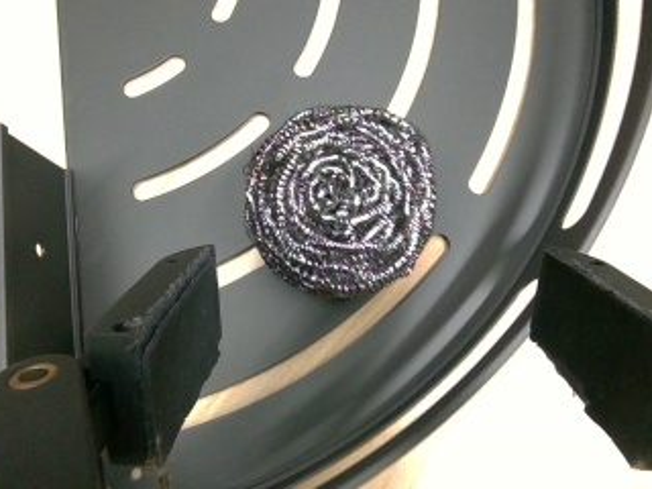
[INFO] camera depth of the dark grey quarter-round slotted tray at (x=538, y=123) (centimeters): 17.3
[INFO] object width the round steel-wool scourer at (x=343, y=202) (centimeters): 5.4
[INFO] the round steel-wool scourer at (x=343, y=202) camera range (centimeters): 12.1
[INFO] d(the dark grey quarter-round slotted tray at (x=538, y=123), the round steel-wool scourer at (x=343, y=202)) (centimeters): 10.0
